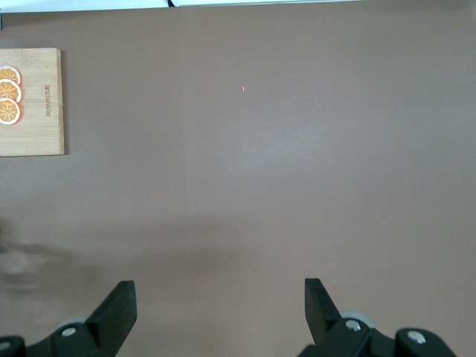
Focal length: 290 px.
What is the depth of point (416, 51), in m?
0.656
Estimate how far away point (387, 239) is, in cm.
66.7
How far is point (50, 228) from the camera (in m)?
0.670
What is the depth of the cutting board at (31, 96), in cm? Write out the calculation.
Physical size ≈ 23.8 cm
Endpoints: (31, 49), (31, 155)
Size in pixels = 155 − 49 = 106 px
Distance from the camera = focal length × physical size / size in pixels = 290 × 23.8 / 106 = 65.1 cm
